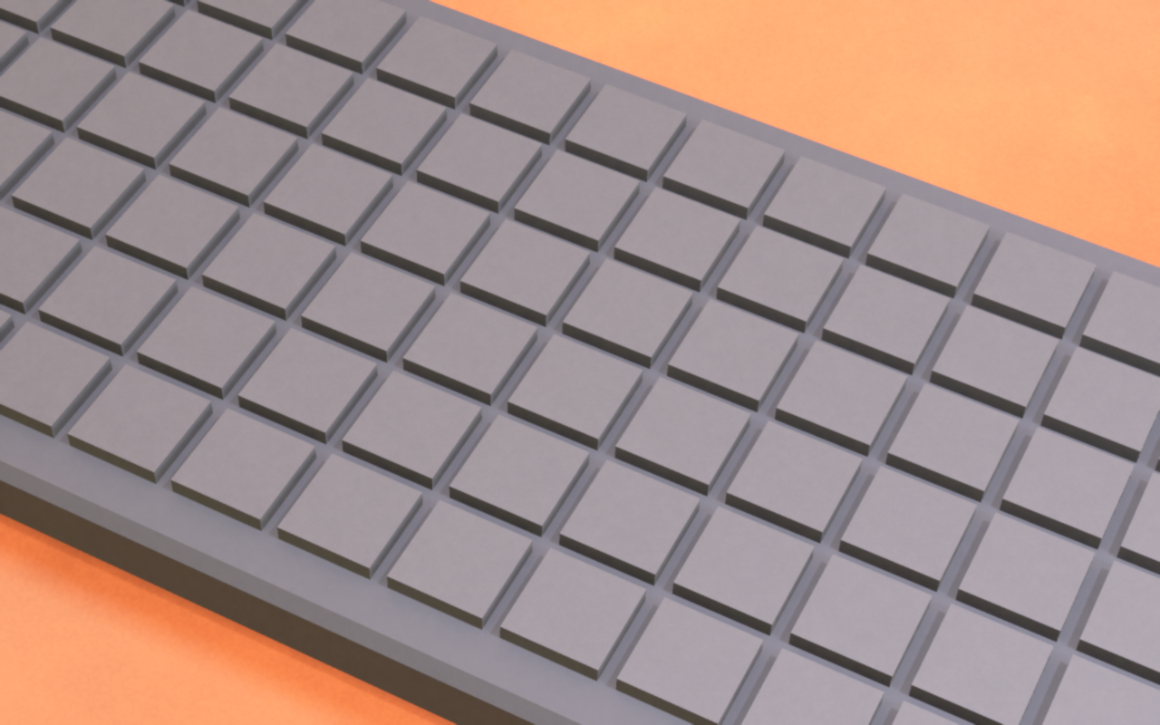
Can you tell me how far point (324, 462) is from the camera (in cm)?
35.9

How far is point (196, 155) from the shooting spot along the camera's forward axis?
0.40 metres

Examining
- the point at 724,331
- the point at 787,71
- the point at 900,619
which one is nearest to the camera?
the point at 900,619

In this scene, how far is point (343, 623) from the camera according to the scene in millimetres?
341

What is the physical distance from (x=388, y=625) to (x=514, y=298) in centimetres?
6.5

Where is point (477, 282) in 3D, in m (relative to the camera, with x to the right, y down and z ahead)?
(-0.017, -0.013, 0.381)

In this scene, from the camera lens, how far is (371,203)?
392mm

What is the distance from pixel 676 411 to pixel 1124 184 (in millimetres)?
111

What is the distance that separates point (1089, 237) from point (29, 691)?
0.20 metres

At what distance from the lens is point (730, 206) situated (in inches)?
15.56

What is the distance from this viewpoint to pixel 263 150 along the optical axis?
39.9cm

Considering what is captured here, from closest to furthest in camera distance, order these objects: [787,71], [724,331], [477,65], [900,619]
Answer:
[900,619]
[724,331]
[477,65]
[787,71]

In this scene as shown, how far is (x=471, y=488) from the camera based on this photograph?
0.35 meters

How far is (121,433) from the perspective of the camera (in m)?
0.36

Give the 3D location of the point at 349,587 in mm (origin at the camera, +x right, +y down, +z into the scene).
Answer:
(-34, 34, 344)

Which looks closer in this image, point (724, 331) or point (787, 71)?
point (724, 331)

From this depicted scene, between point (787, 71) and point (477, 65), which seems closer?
point (477, 65)

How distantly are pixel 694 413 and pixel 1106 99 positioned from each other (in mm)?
125

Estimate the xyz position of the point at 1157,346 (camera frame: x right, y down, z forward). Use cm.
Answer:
(9.4, -0.3, 37.6)

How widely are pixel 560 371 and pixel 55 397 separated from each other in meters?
0.08

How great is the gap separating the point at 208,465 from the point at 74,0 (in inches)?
4.57

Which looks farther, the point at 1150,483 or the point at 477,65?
the point at 477,65

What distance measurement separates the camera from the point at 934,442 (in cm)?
36.2
